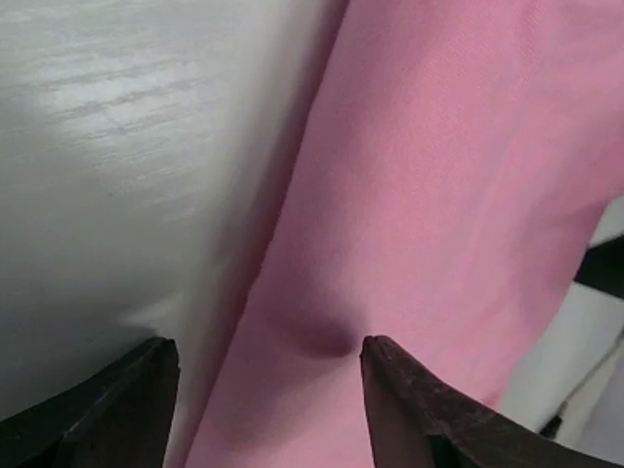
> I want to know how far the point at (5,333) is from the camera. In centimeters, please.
11.2 centimeters.
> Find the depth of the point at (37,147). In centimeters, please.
10.1 centimeters.
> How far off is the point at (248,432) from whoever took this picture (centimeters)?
16.3 centimeters.
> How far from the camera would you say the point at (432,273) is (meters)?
0.187 meters.
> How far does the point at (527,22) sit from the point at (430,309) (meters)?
0.089 meters.
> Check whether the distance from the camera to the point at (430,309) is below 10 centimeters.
No.
